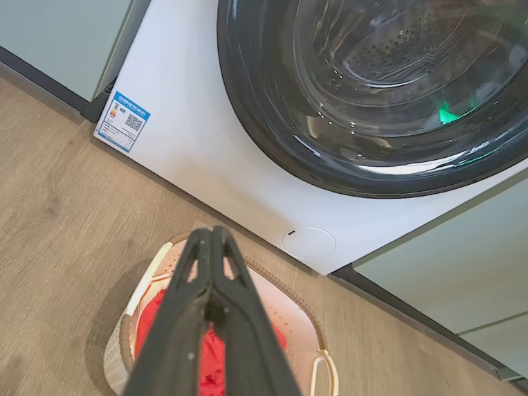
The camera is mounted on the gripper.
Prompt: If every pixel's y were replaced by height minus y, which side would the label located at [121, 125] land on, left or right?
Options: left | right
Response: left

Prompt: In a vertically flipped version of this photo, is the label located at [121, 125] on the left or right?
Options: left | right
Response: left

